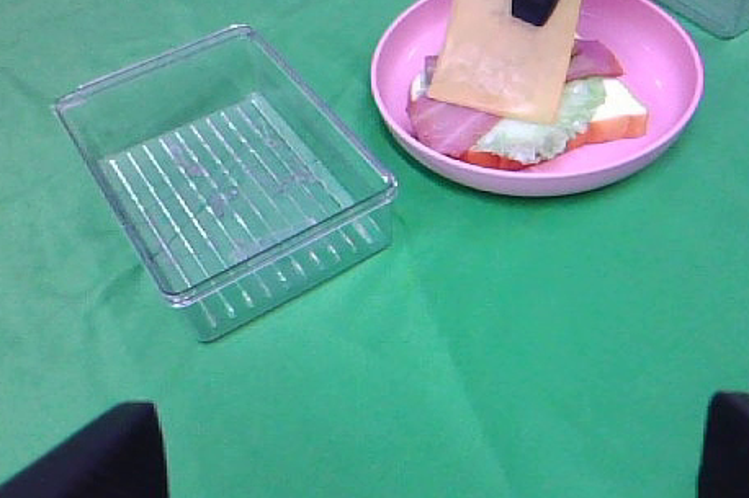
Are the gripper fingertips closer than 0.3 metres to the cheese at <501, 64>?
No.

